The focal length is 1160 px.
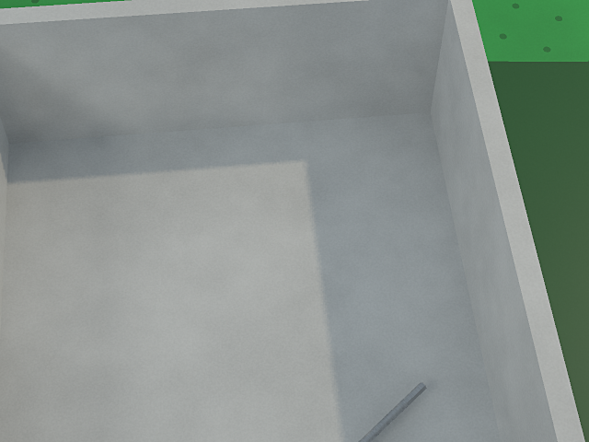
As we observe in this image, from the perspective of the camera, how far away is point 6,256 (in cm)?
47.0

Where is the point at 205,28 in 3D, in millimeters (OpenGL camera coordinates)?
(-35, 75, -455)

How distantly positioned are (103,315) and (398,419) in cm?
12.1

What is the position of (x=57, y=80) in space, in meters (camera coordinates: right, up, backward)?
(-0.096, 0.057, -0.471)

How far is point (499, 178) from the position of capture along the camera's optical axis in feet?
1.324

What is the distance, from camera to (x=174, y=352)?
1.463 ft

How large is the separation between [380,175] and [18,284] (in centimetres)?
15.5

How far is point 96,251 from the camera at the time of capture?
471 millimetres

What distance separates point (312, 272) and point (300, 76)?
0.271ft

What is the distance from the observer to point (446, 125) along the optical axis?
0.478 metres

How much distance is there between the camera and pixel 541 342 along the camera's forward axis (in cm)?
36.8

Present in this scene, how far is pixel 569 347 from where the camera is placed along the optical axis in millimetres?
451

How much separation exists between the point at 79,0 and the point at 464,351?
252 mm

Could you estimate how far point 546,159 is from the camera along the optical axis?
1.647 ft

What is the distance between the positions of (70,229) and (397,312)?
5.41 inches

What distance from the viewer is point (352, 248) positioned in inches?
18.61

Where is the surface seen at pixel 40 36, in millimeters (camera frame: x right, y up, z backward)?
(-98, 71, -450)

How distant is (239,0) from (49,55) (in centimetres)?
7.8
